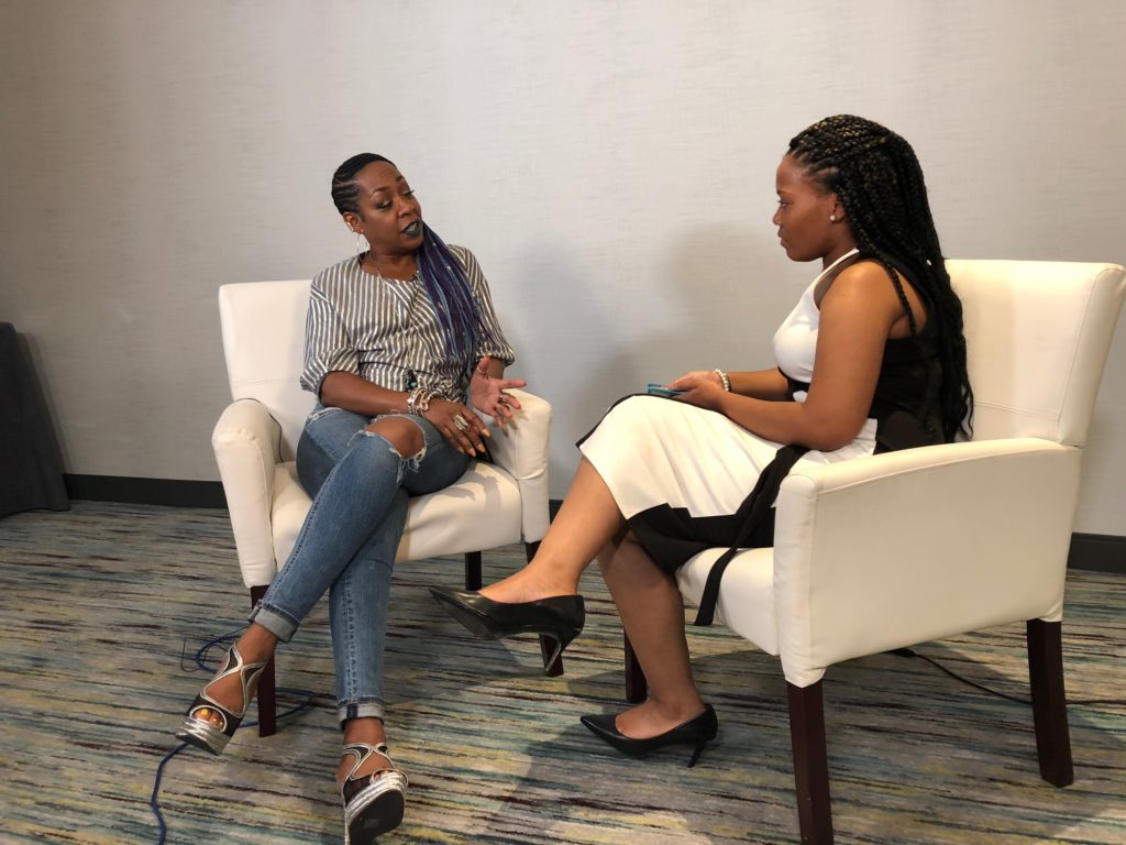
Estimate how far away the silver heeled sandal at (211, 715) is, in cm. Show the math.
Edges: (236, 644), (177, 737)
True size ≈ 19.8 cm
Size in pixels = sqrt((236 - 177)^2 + (737 - 644)^2) = 110 px
Focal length ≈ 910 px
Depth = focal length * true size / size in pixels = 910 * 19.8 / 110 = 163.8 cm
